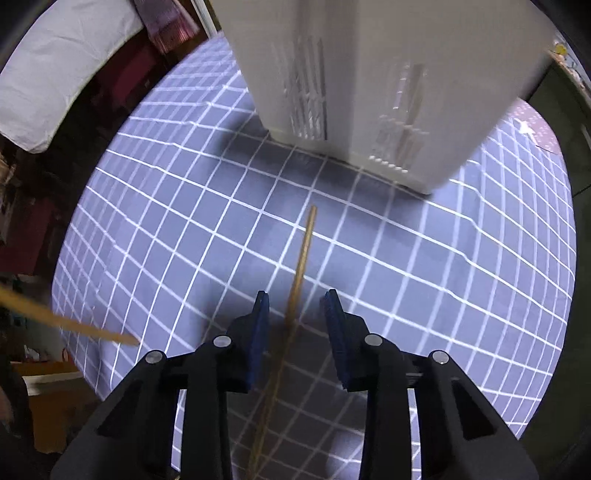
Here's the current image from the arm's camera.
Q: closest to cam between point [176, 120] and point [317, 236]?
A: In the depth comparison of point [176, 120] and point [317, 236], the closer one is point [317, 236].
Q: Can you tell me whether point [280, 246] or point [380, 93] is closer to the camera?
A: Of point [280, 246] and point [380, 93], the one in front from the camera's view is point [380, 93].
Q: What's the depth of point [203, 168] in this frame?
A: The z-distance from the camera to point [203, 168] is 17.2 centimetres.
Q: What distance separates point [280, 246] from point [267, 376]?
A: Point [280, 246] and point [267, 376] are 8.7 centimetres apart.
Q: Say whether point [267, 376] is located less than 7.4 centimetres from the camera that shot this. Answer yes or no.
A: no
